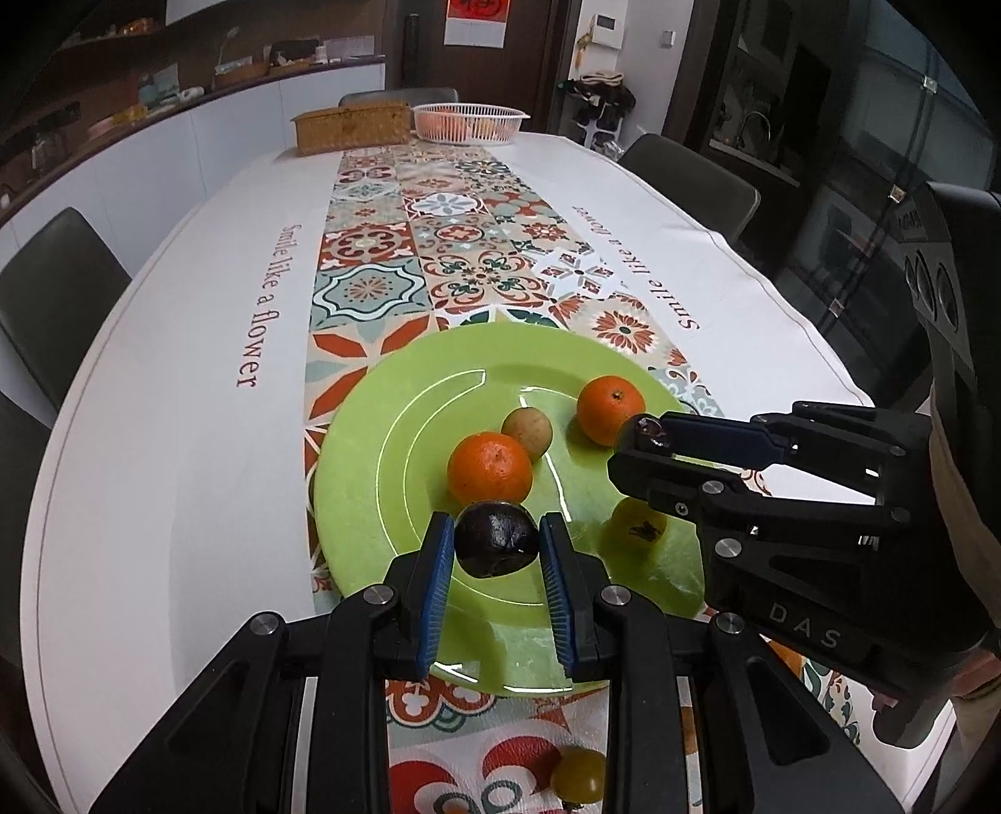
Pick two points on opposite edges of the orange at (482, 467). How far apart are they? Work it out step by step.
Real size ≈ 3.9 cm
Opposite edges: (447, 469), (531, 466)
Size in the image = √((531 − 447)² + (469 − 466)²) = 84 px
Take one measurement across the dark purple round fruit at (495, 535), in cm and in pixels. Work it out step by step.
Real size ≈ 2.5 cm
Opposite edges: (493, 501), (499, 575)
Size in the image = √((499 − 493)² + (575 − 501)²) = 74 px
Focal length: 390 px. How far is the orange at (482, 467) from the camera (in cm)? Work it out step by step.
Distance = focal length × real size / size in the image = 390 × 3.9 / 84 = 18.1 cm
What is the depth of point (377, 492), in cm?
18.3
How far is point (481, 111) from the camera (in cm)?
74.7
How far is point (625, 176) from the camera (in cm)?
64.7
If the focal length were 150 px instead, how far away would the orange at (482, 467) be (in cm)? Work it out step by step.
Distance = focal length × real size / size in the image = 150 × 3.9 / 84 = 7.0 cm
